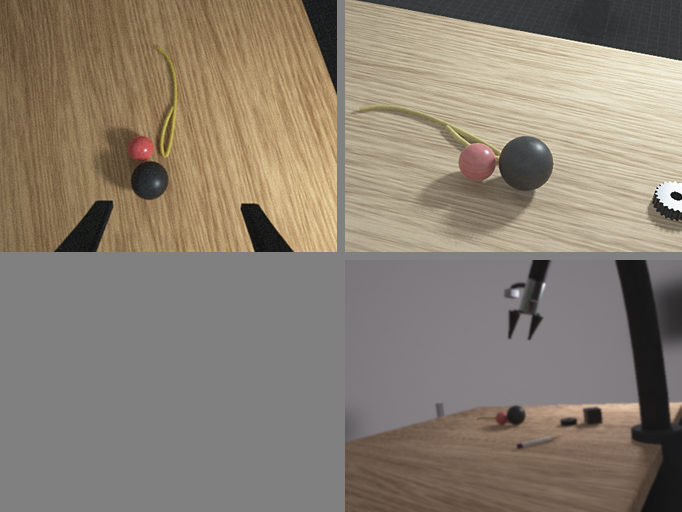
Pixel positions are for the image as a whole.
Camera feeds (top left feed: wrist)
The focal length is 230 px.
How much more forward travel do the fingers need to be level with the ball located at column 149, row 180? 0.166 metres
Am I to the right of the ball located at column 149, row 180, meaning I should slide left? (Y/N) Y
